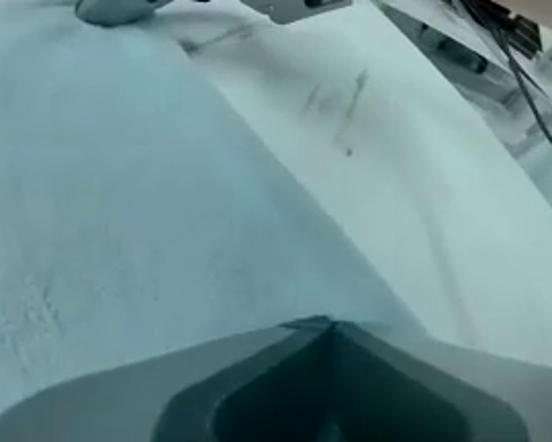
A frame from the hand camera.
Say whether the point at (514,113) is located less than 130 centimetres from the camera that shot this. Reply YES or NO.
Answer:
NO
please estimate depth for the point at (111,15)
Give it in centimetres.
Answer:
16.2 centimetres
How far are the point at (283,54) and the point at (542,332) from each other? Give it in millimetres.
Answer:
284 millimetres
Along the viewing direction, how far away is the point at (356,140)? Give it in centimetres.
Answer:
19.9 centimetres
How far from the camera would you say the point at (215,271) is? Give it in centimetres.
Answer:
13.2 centimetres
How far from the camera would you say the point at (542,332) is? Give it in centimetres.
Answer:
15.0 centimetres
